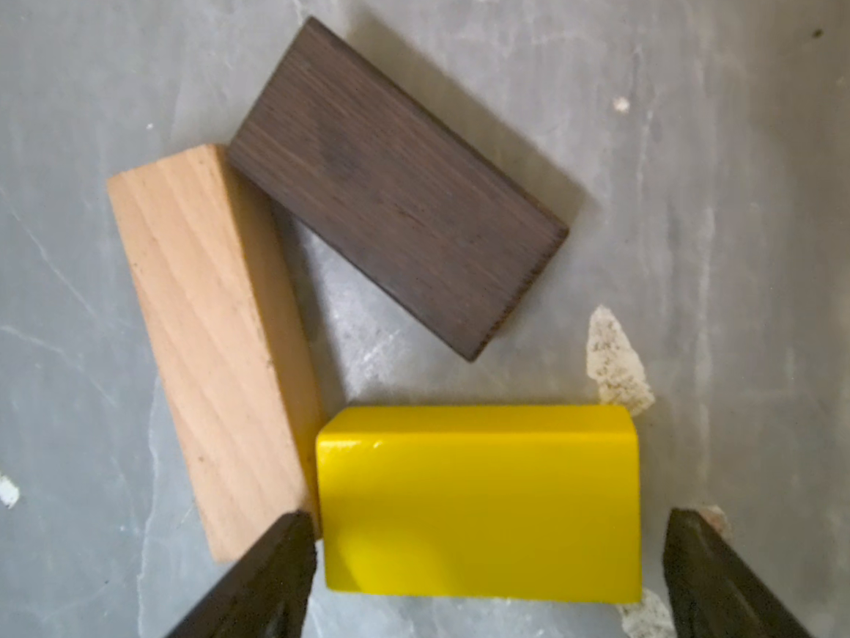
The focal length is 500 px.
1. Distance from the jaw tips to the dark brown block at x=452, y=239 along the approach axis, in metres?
0.016
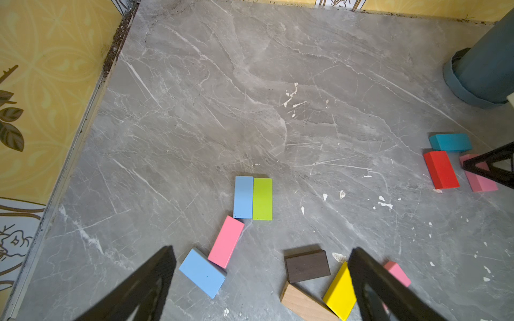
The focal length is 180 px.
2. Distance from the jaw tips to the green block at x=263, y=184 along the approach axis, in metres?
0.173
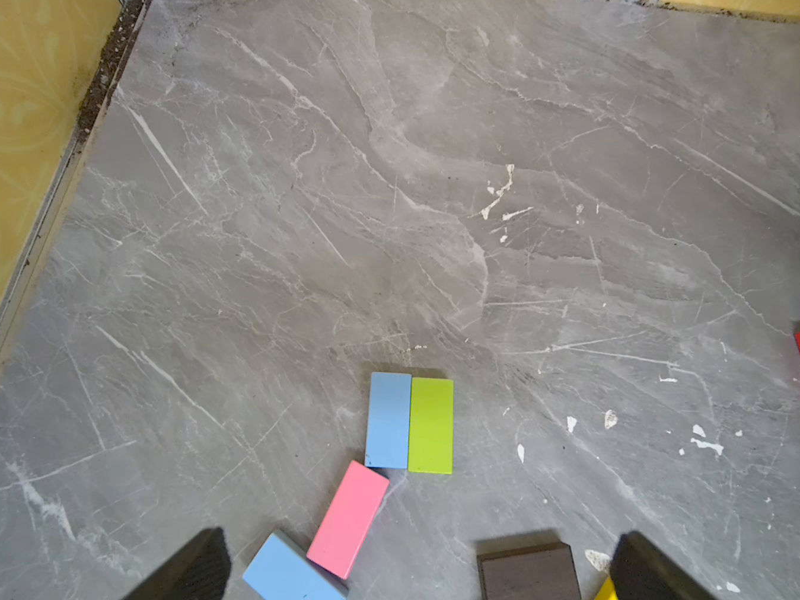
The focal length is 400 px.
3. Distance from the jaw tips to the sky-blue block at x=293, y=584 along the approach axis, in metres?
0.088
